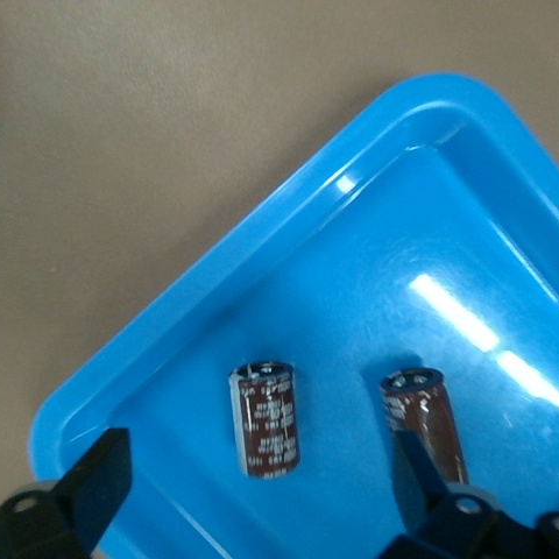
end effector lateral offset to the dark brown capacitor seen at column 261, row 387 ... left 0.1 inches
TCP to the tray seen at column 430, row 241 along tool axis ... 2.3 inches
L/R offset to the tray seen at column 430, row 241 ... right 3.0 inches
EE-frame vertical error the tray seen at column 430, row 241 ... up 3.1 inches
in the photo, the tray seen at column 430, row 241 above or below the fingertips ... above
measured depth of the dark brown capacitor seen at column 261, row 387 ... 7.8 inches
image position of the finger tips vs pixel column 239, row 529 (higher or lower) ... higher
